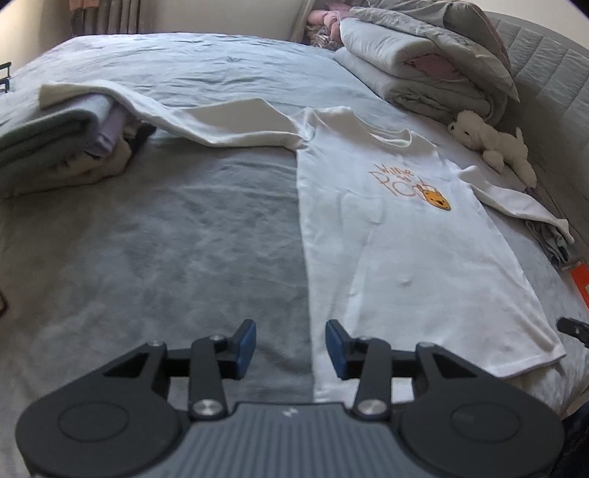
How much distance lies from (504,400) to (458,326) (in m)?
0.20

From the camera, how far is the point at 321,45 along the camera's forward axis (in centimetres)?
162.0

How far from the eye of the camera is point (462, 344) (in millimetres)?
210

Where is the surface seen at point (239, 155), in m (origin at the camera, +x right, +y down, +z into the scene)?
(-0.066, -0.103, 0.328)

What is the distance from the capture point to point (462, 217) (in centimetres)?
36.8

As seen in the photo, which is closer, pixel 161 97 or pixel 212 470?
pixel 212 470

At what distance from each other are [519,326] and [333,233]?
256 millimetres

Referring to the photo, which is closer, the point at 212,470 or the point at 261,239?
the point at 212,470

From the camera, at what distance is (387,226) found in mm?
298

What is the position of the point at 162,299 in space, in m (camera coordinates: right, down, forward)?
(-0.094, 0.042, 0.181)

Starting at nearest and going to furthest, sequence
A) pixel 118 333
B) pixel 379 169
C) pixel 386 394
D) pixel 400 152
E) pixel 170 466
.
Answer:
pixel 170 466, pixel 386 394, pixel 118 333, pixel 379 169, pixel 400 152

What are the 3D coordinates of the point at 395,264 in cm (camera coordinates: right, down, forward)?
(9.9, 2.4, 26.0)

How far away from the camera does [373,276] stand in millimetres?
243

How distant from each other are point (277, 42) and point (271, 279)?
138.8 cm

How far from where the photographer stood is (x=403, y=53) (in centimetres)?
63.4

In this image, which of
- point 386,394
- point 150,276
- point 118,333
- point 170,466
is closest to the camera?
point 170,466

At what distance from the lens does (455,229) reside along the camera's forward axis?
33.6 centimetres

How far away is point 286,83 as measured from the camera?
1.991 ft

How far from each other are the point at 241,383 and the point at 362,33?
1130 mm

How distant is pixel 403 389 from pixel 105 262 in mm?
245

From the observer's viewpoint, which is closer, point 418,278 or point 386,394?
point 386,394

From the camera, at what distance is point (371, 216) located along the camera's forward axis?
30.2 cm

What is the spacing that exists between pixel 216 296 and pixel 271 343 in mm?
52
